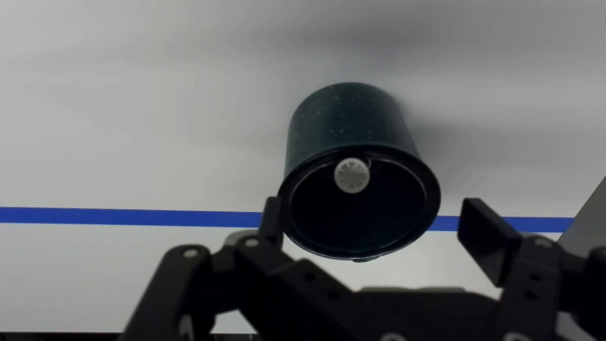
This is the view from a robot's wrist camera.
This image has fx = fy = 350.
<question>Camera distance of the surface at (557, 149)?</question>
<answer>About 0.302 meters.</answer>
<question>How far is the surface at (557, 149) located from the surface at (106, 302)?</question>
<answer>0.538 meters or so.</answer>
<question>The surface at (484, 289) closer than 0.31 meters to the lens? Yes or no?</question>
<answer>No</answer>
